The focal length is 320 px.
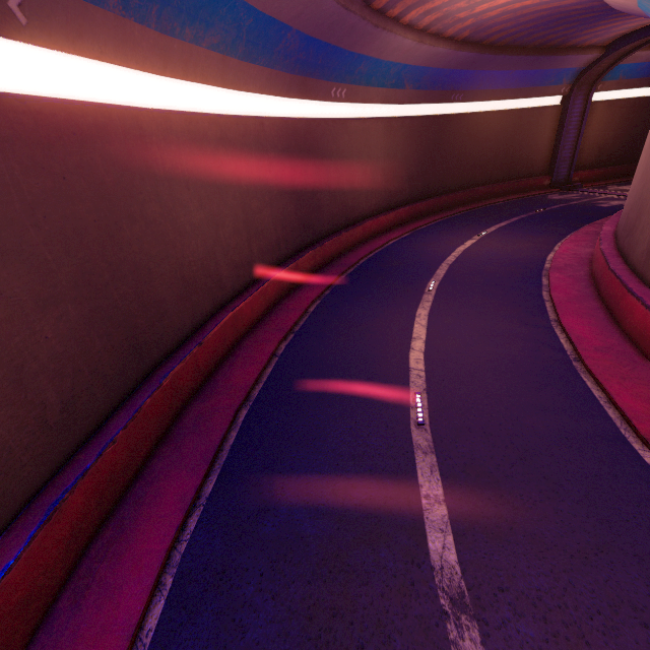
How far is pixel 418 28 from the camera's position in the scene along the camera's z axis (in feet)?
59.0

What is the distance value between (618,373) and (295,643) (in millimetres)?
10223

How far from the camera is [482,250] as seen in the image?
778 inches

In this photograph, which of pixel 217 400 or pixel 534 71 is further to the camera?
pixel 534 71

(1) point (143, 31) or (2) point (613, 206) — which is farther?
(2) point (613, 206)

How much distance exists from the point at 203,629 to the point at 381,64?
24.8 metres

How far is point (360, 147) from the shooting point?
21.6 metres

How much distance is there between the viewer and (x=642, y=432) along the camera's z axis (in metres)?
7.36

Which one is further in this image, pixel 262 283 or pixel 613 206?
pixel 613 206

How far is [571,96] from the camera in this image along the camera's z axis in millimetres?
31062

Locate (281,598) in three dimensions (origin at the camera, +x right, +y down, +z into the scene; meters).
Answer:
(-0.71, 4.53, 5.38)

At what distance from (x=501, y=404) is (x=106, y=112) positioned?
39.4 feet

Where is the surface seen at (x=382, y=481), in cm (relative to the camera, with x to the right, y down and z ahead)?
(124, 340, 704)

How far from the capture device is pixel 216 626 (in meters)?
5.14

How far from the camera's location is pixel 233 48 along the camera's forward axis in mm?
10695

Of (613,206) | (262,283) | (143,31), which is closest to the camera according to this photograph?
(143,31)

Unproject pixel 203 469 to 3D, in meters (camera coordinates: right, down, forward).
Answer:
(-2.83, 3.38, 7.58)

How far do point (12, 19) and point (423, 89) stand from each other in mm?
25332

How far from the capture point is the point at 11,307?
18.3ft

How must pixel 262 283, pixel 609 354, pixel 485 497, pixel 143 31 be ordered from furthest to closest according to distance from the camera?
pixel 262 283
pixel 609 354
pixel 143 31
pixel 485 497

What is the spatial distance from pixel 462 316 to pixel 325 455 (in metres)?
8.31

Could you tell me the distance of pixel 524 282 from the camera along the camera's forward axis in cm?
1517

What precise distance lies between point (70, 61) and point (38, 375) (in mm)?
6559
